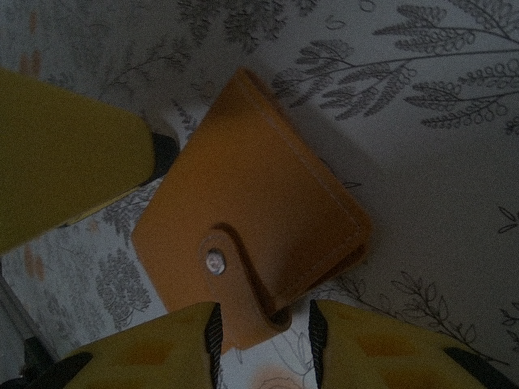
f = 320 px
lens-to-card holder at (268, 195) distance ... 0.102m
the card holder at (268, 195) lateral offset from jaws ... right 0.001m
